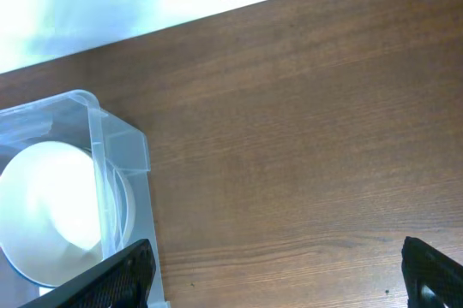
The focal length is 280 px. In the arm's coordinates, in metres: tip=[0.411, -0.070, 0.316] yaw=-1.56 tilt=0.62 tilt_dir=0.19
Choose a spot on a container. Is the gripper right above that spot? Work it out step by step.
Container: at (65, 118)
Where the gripper would land: (300, 214)
Error right in the picture ≈ -0.320 m
Error up in the picture ≈ 0.131 m
Picture right, in the arm's axes = (cos(yaw), sin(yaw)) = (cos(-1.56), sin(-1.56)) = (0.011, -1.000)
Picture up, in the arm's axes = (-sin(yaw), cos(yaw)) = (1.000, 0.011)
Move = error right · picture right + error up · picture up = -0.320 · (0.011, -1.000) + 0.131 · (1.000, 0.011) = (0.127, 0.321) m
Goal = tip + move = (0.411, -0.070) + (0.127, 0.321) = (0.538, 0.251) m
Length of the move = √(0.127² + 0.321²) = 0.345 m
Lined up (within 0.02 m)? 0.345 ≥ 0.02, so no
